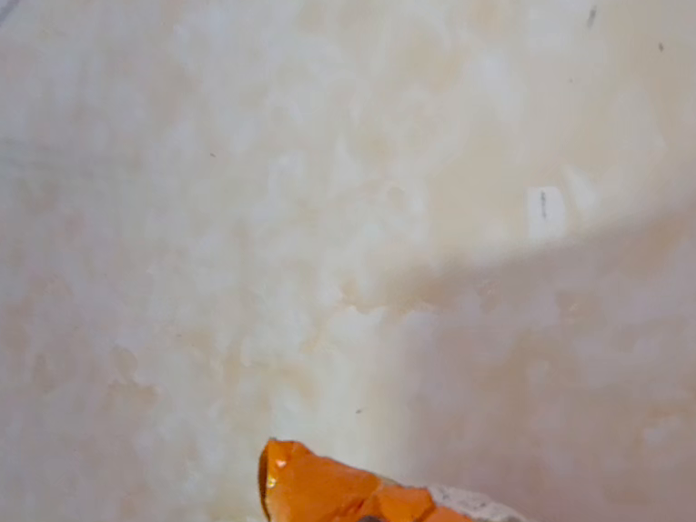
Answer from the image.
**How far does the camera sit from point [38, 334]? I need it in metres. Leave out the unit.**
0.449

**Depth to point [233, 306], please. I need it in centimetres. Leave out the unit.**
28.7

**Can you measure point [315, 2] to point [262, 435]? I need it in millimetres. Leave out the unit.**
159

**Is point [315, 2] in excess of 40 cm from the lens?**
no

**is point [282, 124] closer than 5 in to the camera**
no

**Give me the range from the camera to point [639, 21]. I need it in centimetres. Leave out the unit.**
15.0

